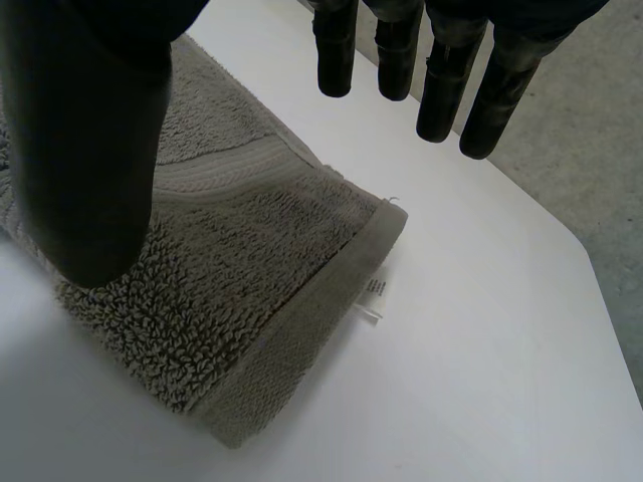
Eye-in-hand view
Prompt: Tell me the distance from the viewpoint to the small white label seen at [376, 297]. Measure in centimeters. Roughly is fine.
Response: 22 centimeters.

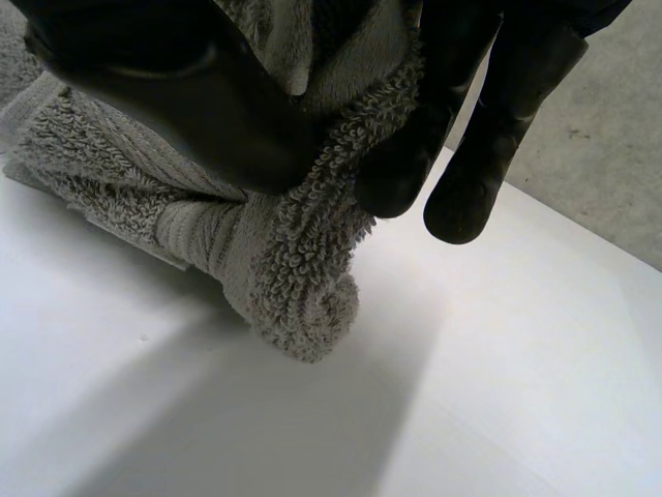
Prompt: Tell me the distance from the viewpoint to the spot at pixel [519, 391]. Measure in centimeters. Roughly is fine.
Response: 21 centimeters.

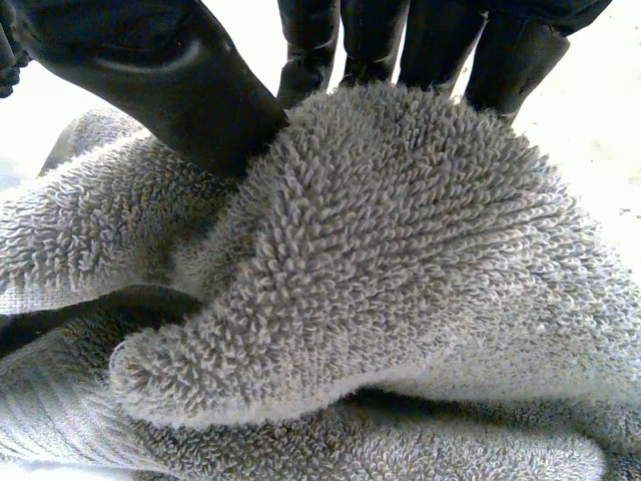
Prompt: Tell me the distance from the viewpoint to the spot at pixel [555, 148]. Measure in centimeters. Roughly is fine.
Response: 59 centimeters.

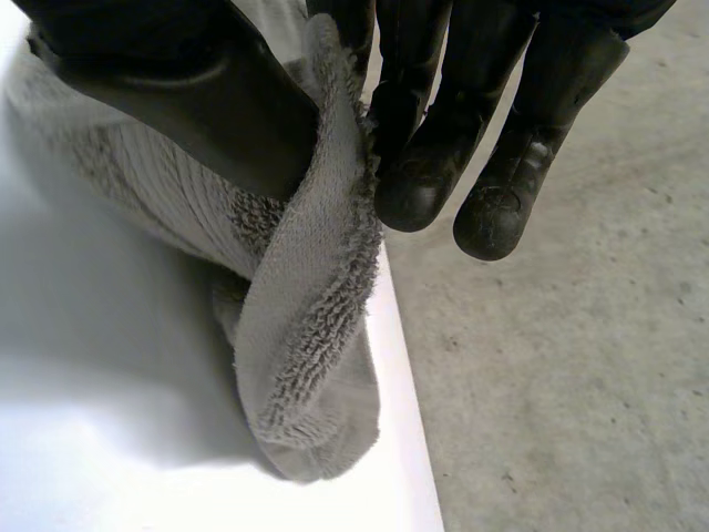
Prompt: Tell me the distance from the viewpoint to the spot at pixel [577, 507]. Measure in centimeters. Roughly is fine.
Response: 58 centimeters.

